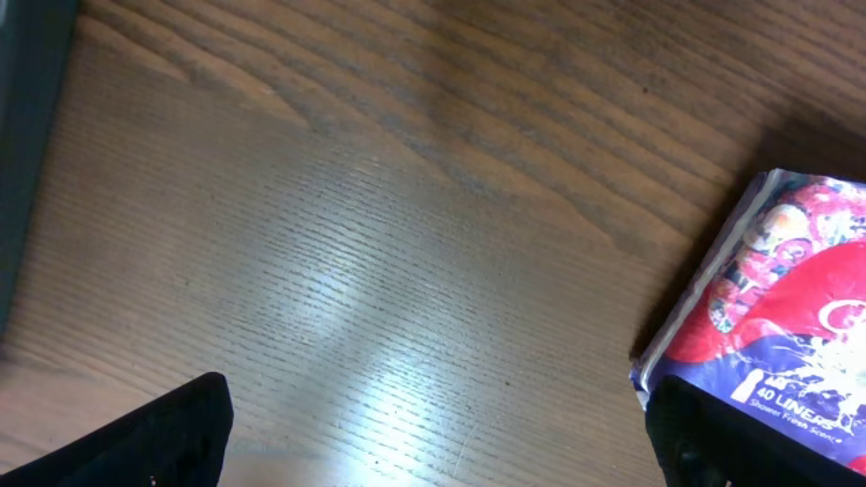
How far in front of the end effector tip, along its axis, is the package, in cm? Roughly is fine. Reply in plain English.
Around 7 centimetres forward.

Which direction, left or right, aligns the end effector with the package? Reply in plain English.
right

